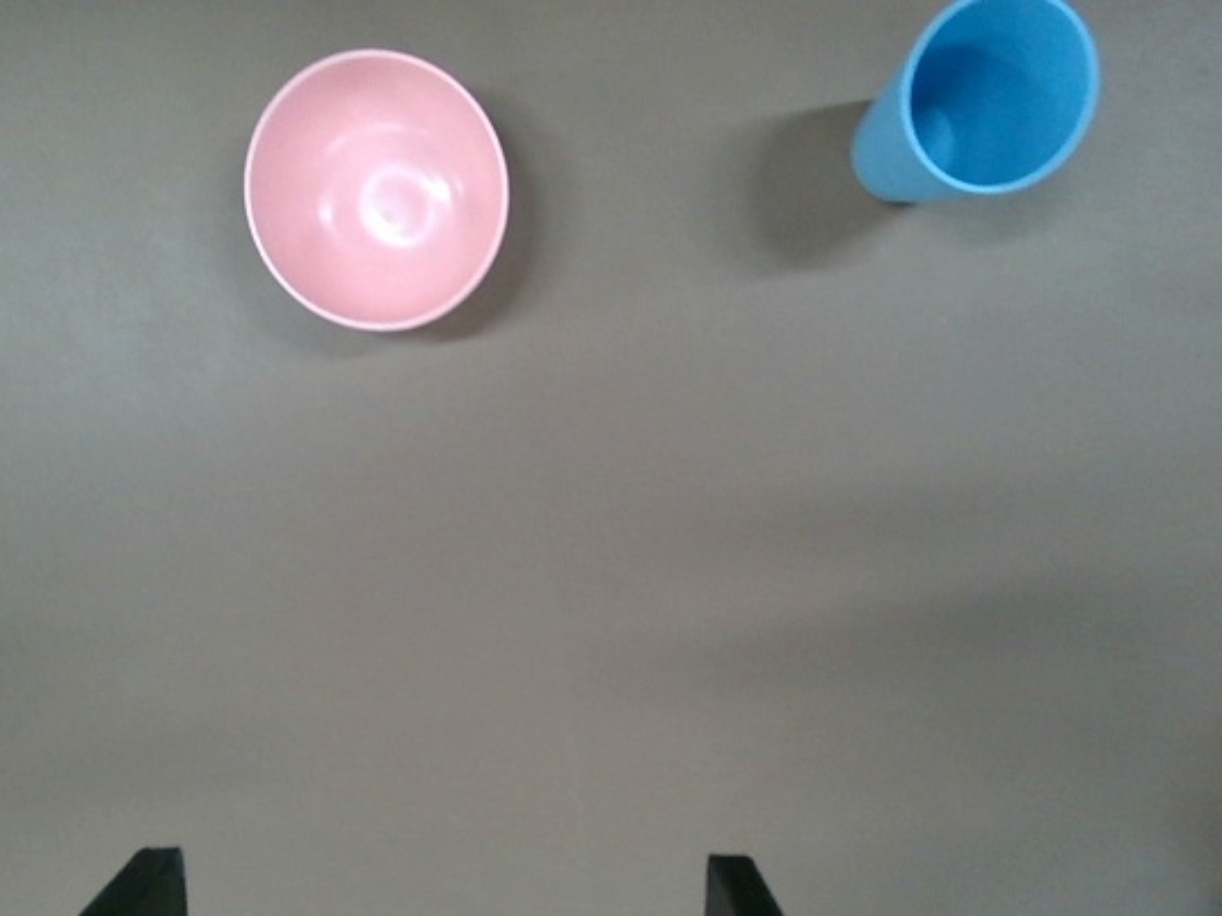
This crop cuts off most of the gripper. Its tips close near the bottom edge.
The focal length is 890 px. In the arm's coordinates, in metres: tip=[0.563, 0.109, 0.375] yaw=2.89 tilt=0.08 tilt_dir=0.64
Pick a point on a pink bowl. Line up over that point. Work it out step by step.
Pink bowl: pixel (378, 170)
Going straight down, the gripper lands at: (521, 538)
Gap right in the image ~ -0.076 m
Gap up in the image ~ 0.209 m
Image right, in the arm's axes = (cos(yaw), sin(yaw)) = (cos(2.89), sin(2.89)) = (-0.969, 0.249)
Image up, in the arm's axes = (-sin(yaw), cos(yaw)) = (-0.249, -0.969)
Move = gap right * image right + gap up * image up = -0.076 * (-0.969, 0.249) + 0.209 * (-0.249, -0.969) = (0.022, -0.221) m
Goal = tip + move = (0.563, 0.109) + (0.022, -0.221) = (0.585, -0.112) m
Distance to move = sqrt(0.022**2 + (-0.221)**2) = 0.222 m
Lined up before moving (within 0.02 m)? 0.222 >= 0.02, so no
